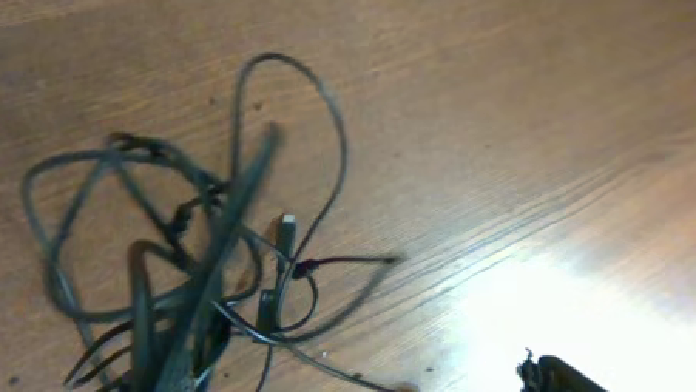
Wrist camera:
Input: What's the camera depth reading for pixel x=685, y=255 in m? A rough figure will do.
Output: 0.51 metres
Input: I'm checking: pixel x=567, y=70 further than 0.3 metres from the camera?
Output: yes
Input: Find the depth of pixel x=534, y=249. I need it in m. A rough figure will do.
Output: 0.43 metres
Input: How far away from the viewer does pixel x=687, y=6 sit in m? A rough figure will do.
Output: 0.54 metres
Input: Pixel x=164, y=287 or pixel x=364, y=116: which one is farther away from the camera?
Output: pixel x=364, y=116
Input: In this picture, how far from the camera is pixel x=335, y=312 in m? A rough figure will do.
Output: 0.36 metres
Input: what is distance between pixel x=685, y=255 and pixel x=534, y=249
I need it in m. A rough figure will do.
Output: 0.21 metres
